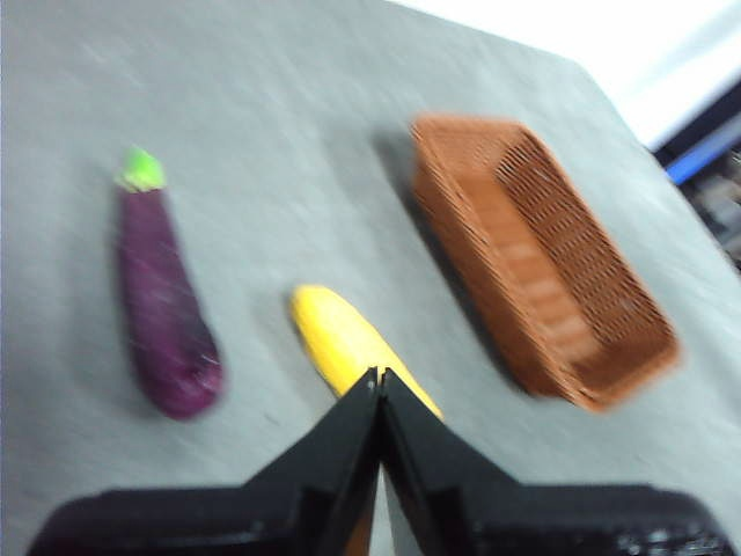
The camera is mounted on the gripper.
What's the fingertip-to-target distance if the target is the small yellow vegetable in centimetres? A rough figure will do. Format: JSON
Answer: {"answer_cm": 20}
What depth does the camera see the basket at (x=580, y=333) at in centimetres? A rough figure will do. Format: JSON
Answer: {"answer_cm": 51}
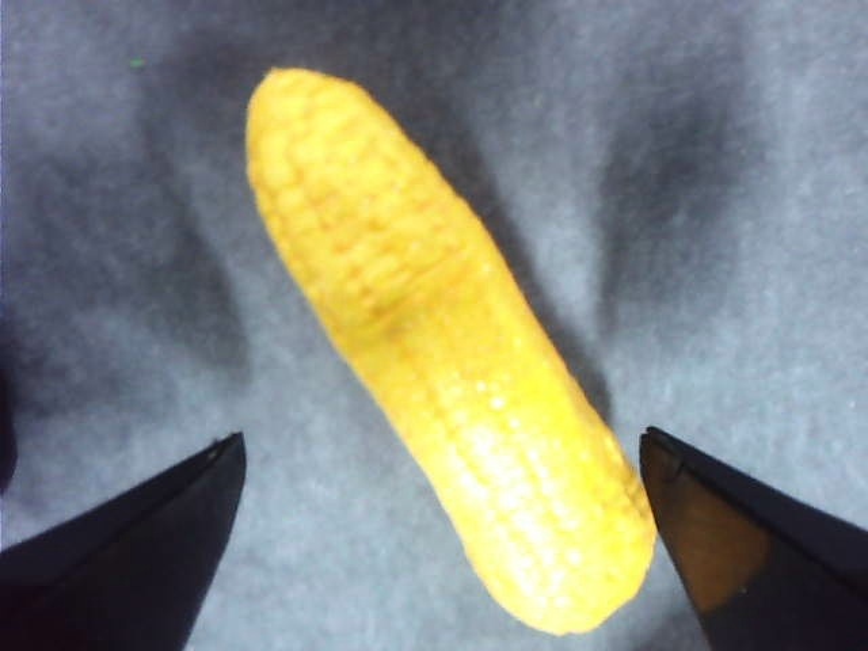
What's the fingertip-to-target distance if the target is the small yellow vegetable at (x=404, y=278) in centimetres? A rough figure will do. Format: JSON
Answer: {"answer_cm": 4}
